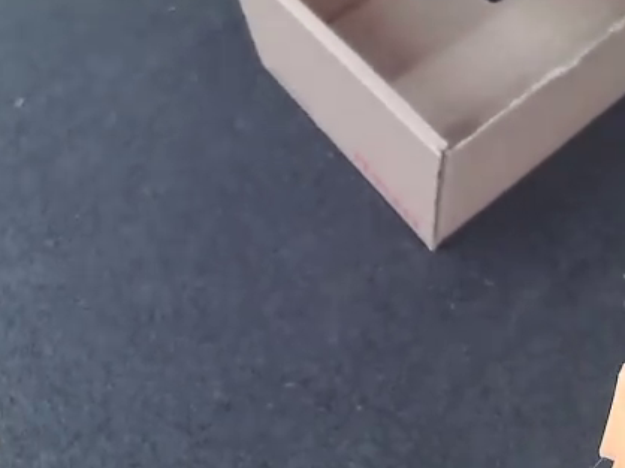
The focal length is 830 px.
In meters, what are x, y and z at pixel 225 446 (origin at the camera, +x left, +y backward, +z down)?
(0.036, -0.330, 0.087)

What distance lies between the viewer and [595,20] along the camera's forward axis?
1.266ft

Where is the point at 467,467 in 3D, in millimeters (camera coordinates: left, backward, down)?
(-63, -317, 94)

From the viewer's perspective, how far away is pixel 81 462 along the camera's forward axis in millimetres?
332

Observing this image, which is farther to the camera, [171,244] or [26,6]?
[26,6]

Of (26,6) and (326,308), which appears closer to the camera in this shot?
(326,308)

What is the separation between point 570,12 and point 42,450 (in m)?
0.329

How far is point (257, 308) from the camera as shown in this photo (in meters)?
0.350

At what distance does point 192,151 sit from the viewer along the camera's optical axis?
1.251 feet

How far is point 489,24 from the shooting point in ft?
1.276

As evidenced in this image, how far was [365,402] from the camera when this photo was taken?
1.087 ft

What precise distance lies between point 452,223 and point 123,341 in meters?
0.150

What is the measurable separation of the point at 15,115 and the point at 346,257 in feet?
0.618

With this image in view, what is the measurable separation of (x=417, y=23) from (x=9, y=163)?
215 mm

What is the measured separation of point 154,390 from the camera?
1.120 feet

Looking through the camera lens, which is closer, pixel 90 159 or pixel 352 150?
pixel 352 150

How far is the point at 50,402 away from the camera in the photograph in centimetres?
34.3

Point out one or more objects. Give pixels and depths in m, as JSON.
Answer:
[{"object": "box", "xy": [446, 57], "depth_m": 0.384}]
